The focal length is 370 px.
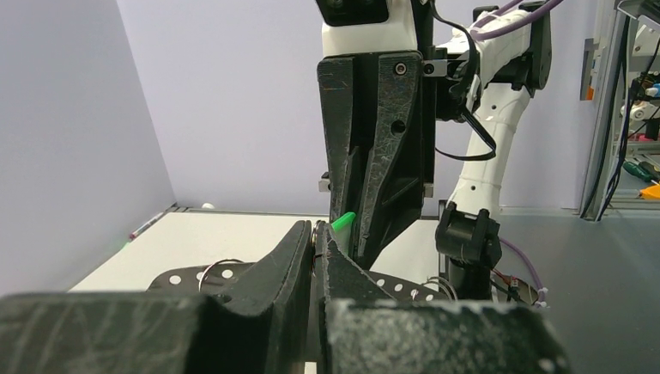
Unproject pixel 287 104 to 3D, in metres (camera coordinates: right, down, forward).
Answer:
(-0.101, -0.194, 0.874)

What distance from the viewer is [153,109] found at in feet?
3.219

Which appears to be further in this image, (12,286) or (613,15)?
(12,286)

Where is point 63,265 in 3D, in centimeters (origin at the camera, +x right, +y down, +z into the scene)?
(-55.6, 16.3, 76.2)

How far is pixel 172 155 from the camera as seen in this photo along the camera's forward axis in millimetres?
1028

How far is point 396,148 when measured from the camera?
20.0cm

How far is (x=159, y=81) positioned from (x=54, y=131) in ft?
0.931

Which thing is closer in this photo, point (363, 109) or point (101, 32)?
point (363, 109)

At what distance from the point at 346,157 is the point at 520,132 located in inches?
26.82

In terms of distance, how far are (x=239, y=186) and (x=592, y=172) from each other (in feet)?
2.660

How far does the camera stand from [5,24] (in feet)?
2.107

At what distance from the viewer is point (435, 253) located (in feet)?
2.334

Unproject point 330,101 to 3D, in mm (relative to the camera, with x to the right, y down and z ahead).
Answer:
(0, -49, 217)

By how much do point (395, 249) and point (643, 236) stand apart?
458 millimetres

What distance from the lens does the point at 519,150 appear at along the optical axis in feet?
2.550

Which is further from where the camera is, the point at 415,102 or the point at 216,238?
the point at 216,238

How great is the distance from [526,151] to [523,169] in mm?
40

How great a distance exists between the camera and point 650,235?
688 millimetres

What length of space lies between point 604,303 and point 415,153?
1.715 feet

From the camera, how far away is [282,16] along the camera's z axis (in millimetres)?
793

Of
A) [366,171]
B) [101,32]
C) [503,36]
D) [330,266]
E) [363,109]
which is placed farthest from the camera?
[101,32]

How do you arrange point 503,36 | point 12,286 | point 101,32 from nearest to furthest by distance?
1. point 503,36
2. point 12,286
3. point 101,32

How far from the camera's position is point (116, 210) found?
2.923 ft
